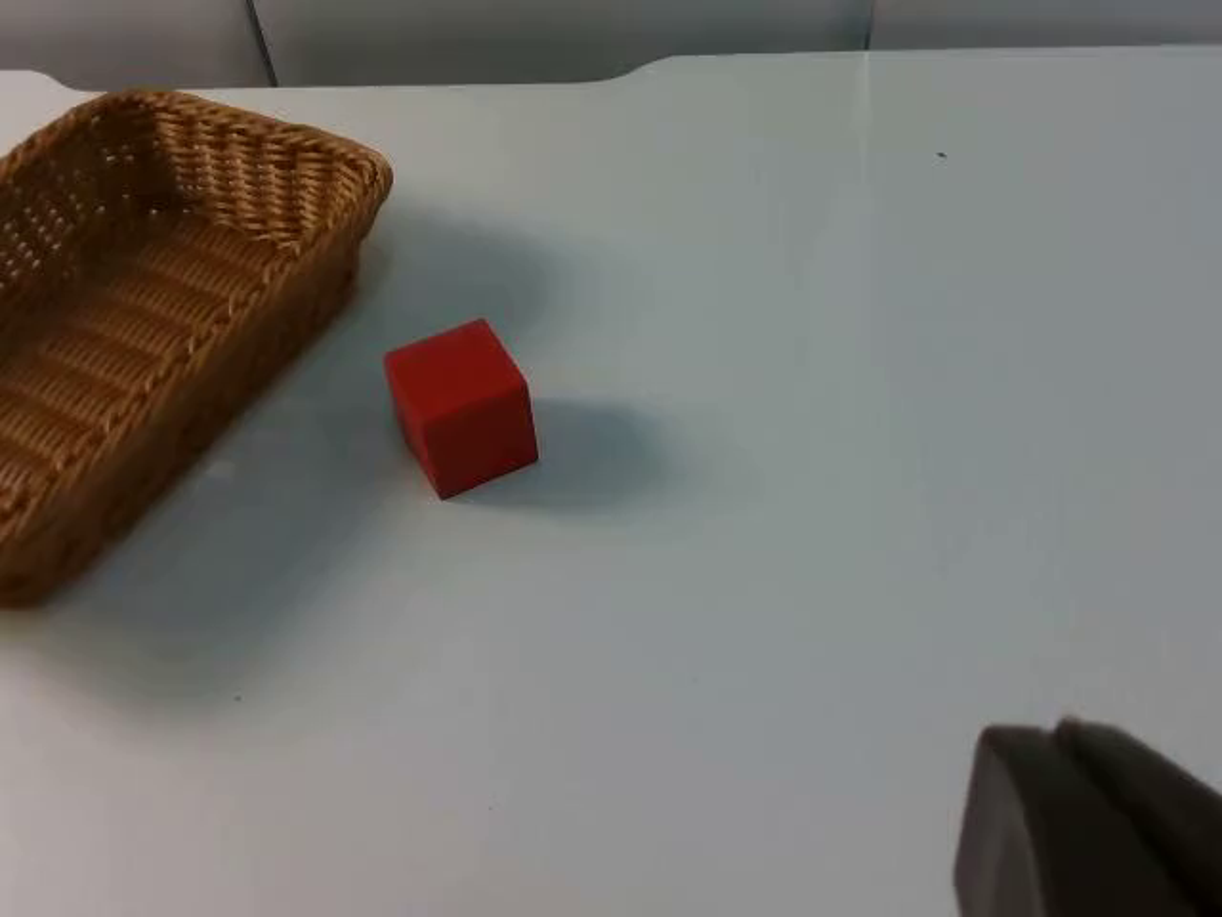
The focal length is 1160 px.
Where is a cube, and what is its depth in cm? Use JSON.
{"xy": [461, 407], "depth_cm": 47.7}
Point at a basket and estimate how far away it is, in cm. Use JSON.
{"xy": [134, 308], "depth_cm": 60.3}
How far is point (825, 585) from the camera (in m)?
0.47
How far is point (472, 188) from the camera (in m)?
0.67
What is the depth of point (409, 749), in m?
0.43
